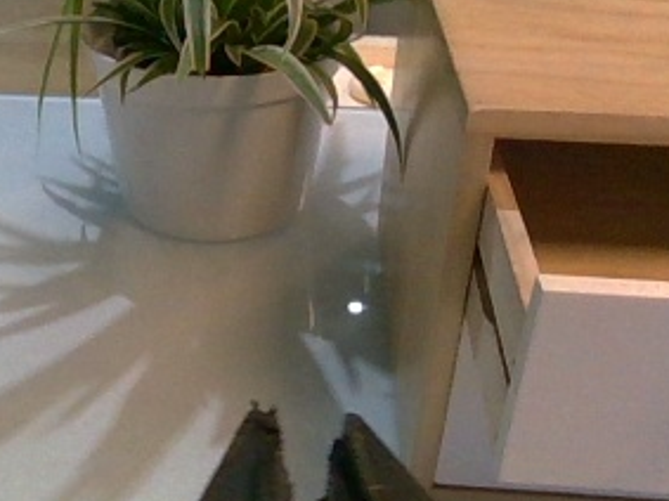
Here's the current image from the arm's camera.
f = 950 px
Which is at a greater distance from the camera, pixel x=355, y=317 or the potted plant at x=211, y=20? pixel x=355, y=317
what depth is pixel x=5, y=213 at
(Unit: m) about 0.664 m
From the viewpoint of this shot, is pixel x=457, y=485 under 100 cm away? yes
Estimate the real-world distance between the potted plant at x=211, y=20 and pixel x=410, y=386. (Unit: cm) about 21.4 cm
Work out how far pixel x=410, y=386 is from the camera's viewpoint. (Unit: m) about 0.457 m
